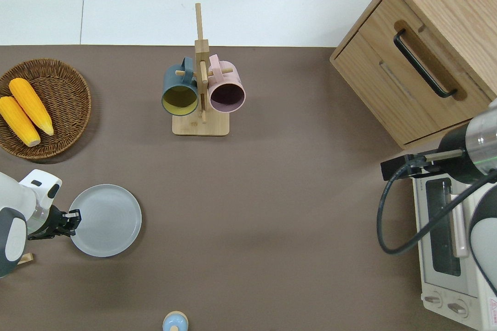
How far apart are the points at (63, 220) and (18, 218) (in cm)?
18.6
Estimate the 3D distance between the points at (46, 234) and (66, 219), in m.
0.05
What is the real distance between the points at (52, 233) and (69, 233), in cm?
5.5
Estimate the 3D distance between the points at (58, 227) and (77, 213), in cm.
4.9
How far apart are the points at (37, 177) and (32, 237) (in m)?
0.17
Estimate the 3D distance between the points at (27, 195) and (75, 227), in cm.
20.1
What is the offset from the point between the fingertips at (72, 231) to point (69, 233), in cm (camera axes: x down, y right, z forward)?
-0.2, 0.6, -2.9
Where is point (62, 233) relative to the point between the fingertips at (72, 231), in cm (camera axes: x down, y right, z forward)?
-0.5, -0.2, -4.6
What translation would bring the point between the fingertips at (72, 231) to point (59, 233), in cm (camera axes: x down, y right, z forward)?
-0.7, -0.6, -5.3
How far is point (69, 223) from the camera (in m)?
0.77
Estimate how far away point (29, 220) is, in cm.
59.2
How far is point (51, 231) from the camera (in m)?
0.68
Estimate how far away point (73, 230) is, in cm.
78.9
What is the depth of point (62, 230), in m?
0.74
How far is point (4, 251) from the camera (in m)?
0.49
